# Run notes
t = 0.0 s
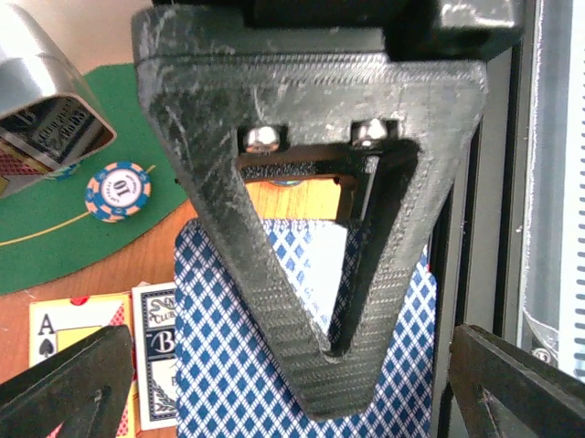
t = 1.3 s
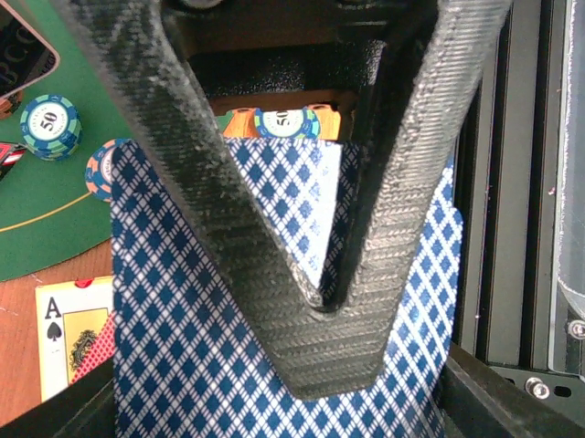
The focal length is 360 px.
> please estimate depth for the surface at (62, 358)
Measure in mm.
About 219 millimeters.
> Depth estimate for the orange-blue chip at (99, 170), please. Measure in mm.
About 244 millimeters.
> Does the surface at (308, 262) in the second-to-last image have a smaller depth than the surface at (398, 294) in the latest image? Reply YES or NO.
NO.
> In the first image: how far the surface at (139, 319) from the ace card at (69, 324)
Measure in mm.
About 45 millimeters.
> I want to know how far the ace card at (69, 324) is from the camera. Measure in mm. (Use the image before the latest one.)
About 229 millimeters.
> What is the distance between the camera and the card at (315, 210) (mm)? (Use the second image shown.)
About 63 millimeters.
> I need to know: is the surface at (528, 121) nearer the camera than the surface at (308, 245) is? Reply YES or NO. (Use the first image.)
NO.
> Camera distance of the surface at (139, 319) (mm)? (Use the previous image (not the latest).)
About 231 millimeters.
